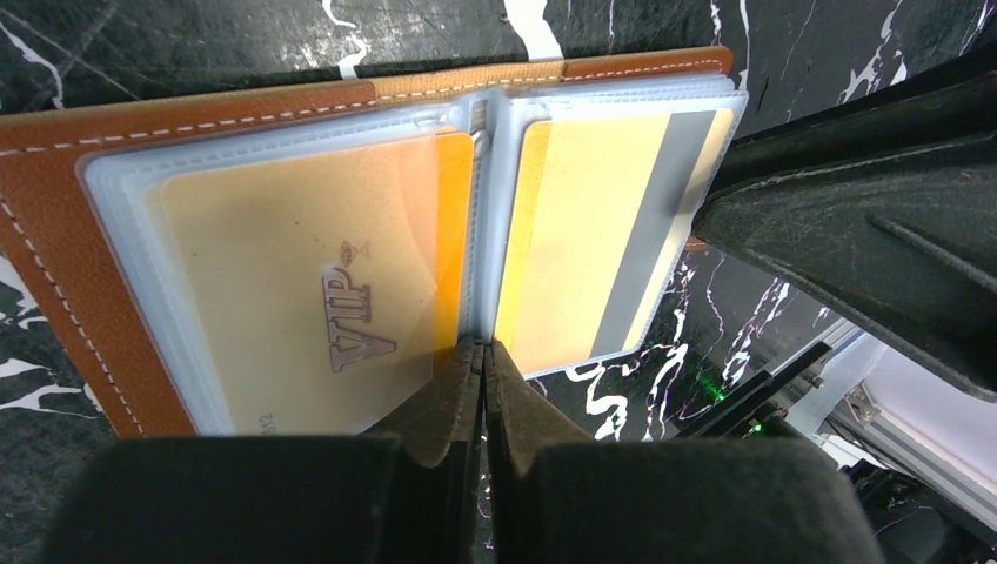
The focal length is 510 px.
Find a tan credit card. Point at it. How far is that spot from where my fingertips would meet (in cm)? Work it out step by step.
Where the fingertips would meet: pixel (481, 347), depth ≈ 14.9 cm
Tan credit card: pixel (316, 237), depth ≈ 9.1 cm
Ahead = object depth − fingertip depth = 9.1 − 14.9 = -5.8 cm
Right of the fingertips ≈ -2.9 cm
Down from the fingertips ≈ -2.7 cm
Distance = √(ahead² + right² + down²) = √((-5.8)² + (-2.9)² + (-2.7)²) = 7.0 cm
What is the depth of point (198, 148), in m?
0.07
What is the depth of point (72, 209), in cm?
7.4
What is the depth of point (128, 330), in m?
0.09
